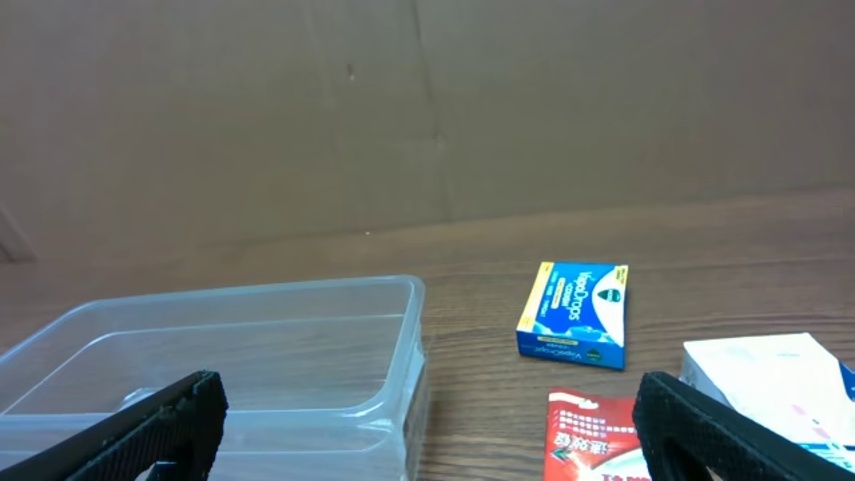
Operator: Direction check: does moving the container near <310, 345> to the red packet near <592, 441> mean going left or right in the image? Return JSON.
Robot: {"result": "right"}
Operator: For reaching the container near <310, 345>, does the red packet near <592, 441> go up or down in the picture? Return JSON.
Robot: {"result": "up"}
